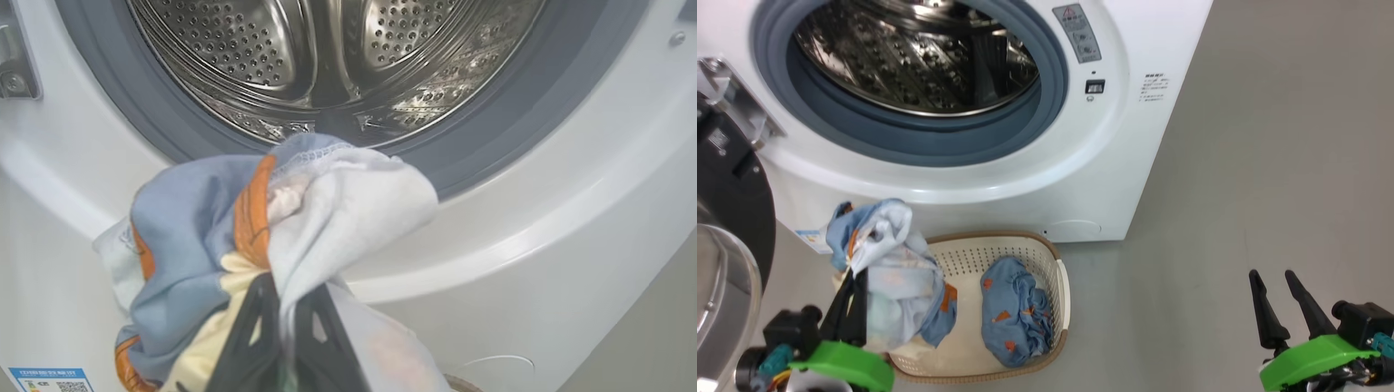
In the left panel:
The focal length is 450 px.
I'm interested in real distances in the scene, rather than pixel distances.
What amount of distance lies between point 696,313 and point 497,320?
0.489 metres

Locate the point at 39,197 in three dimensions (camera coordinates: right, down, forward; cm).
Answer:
(-19.0, 0.1, 25.8)

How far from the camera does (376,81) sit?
58.9 centimetres

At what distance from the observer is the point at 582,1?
27.5 cm

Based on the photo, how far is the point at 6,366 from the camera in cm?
35.2

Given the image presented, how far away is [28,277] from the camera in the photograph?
0.293 m

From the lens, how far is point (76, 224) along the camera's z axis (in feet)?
0.901

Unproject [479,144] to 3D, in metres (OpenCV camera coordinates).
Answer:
(0.087, -0.034, 0.316)

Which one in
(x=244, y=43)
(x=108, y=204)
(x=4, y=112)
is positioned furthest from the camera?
(x=244, y=43)

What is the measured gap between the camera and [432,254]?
14.47 inches

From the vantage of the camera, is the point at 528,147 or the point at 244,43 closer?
the point at 528,147

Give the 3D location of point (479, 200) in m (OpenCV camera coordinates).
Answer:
(0.095, 0.004, 0.344)

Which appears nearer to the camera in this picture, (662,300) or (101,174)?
(101,174)

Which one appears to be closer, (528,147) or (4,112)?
(4,112)

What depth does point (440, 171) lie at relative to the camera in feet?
1.059

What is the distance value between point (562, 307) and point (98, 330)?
400 mm

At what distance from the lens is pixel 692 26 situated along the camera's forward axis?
282 mm

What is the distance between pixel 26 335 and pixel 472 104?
390mm

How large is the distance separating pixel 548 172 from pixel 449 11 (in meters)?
0.306

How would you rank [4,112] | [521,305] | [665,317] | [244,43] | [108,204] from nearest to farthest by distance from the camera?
[4,112], [108,204], [521,305], [244,43], [665,317]

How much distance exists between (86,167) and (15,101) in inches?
2.12

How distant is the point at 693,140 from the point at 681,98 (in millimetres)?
33

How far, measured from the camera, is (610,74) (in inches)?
11.63
